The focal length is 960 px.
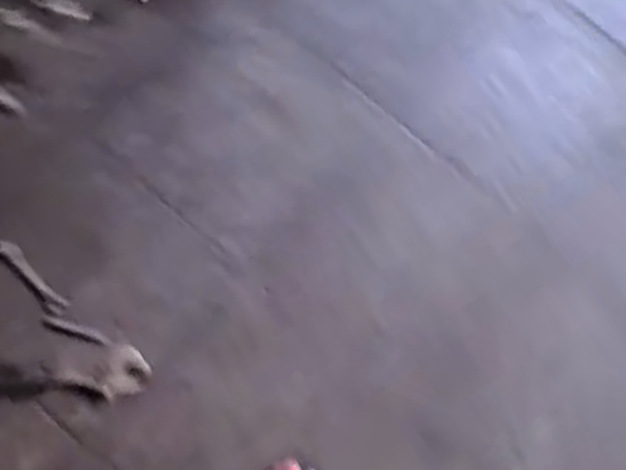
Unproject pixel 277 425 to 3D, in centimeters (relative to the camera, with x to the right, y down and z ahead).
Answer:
(-4.6, 24.2, 123.6)

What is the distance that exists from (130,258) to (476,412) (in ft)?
1.632

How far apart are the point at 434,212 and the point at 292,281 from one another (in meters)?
0.214

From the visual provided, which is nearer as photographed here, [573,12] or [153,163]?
[153,163]

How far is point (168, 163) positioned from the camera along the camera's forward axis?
129.4 centimetres

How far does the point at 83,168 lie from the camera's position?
4.209ft

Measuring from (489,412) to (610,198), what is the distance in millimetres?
346

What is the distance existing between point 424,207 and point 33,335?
1.776ft

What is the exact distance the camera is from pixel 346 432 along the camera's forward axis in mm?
1246

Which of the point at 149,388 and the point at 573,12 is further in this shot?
the point at 573,12

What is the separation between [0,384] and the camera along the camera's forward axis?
3.926 feet

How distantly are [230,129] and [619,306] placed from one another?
57.7 cm

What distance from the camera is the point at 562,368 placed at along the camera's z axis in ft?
4.234

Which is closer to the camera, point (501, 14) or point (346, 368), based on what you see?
point (346, 368)

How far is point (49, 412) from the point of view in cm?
120.1

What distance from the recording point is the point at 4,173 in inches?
50.12

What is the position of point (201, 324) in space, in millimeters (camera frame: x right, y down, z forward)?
(-146, 116, 1259)

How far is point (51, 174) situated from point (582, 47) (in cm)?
79.1

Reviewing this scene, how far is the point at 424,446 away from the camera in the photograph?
1259 millimetres

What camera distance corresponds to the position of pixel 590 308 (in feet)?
4.288

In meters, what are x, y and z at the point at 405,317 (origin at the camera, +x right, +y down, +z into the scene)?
(0.123, 0.109, 1.287)
